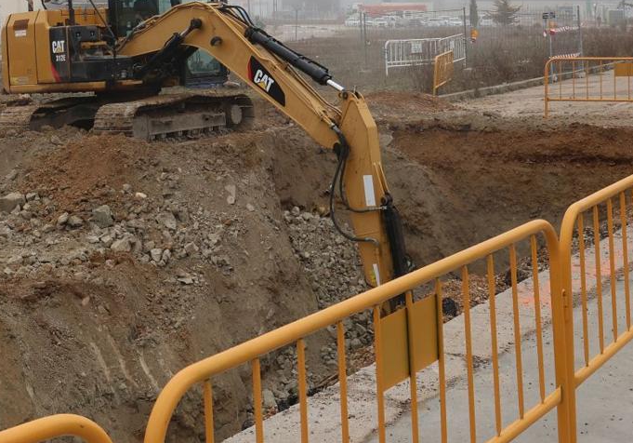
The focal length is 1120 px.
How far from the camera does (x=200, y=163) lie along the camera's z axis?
48.7ft

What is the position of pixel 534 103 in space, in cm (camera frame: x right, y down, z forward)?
(515, -278, 2625)

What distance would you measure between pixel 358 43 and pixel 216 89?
3066cm

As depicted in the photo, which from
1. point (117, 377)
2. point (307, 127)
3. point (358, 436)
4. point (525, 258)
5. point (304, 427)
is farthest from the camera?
point (525, 258)

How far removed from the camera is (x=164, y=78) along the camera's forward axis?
53.7 ft

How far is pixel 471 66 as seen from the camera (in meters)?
34.0

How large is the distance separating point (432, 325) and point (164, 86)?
12.6 metres

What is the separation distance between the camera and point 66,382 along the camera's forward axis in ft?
32.4

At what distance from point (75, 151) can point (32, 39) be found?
2409 mm

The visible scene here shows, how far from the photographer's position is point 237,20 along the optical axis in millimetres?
14418

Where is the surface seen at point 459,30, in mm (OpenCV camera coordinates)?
(8276, -11045, 64062)

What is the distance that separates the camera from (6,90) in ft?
55.6

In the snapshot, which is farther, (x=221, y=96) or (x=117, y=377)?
(x=221, y=96)

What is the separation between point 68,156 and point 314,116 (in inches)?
151

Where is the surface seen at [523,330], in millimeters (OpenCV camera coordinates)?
(1441, 759, 7745)

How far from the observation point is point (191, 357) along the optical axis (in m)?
11.4

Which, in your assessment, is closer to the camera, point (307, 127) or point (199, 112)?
point (307, 127)

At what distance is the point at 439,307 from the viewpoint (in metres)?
4.39

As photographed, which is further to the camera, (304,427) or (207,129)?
(207,129)

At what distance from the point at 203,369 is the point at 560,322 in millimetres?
2446

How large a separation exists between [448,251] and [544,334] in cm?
931

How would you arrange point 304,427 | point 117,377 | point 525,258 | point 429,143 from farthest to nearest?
point 429,143, point 525,258, point 117,377, point 304,427

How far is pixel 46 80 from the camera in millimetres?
16359
